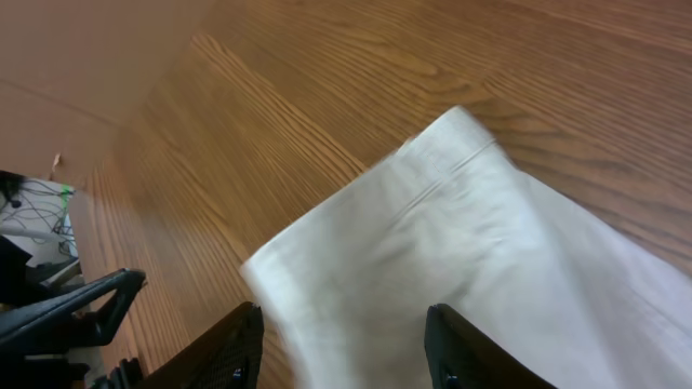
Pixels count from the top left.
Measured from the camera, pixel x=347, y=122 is 39.1 centimeters away.
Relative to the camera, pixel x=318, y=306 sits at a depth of 31.0 centimeters.
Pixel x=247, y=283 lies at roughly 38.7 centimeters from the camera.
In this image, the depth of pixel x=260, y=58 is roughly 51.3 centimeters.
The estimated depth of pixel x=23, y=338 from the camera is 19.1 centimeters.
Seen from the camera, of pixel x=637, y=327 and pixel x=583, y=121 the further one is pixel x=583, y=121.
